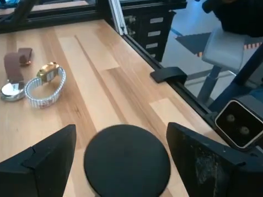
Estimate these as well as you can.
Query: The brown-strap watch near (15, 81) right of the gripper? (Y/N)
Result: N
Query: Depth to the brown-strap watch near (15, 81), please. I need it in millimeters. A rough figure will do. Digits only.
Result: 276
